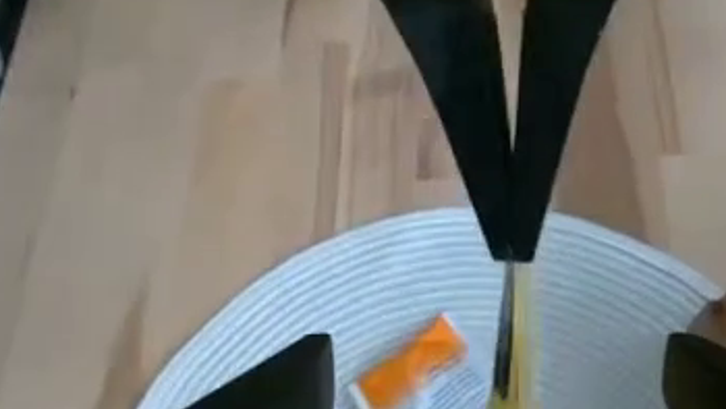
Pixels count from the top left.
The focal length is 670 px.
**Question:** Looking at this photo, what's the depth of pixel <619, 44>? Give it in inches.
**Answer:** 14.9

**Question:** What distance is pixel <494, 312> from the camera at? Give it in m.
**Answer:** 0.327

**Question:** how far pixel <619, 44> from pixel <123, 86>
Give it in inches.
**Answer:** 11.9

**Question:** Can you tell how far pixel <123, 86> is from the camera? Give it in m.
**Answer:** 0.445

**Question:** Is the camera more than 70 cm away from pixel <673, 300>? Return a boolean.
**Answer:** False

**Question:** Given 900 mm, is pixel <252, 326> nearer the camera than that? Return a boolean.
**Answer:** True

